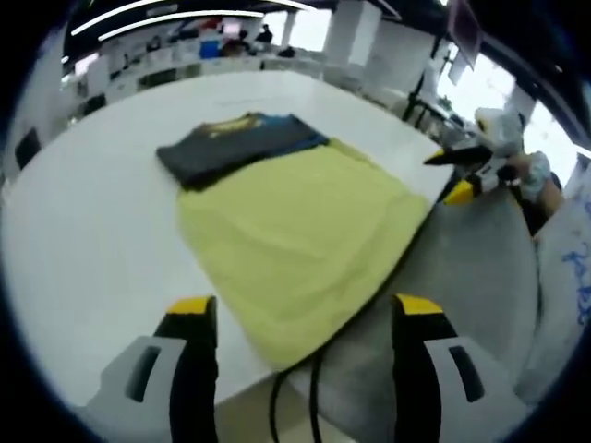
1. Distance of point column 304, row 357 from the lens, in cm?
14.2 centimetres
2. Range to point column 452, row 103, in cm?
228.6 centimetres
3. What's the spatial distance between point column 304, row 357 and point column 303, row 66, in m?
2.779 metres
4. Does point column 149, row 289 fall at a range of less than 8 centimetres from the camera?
No
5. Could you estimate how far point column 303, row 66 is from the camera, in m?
2.009 metres
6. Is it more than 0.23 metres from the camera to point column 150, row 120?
Yes
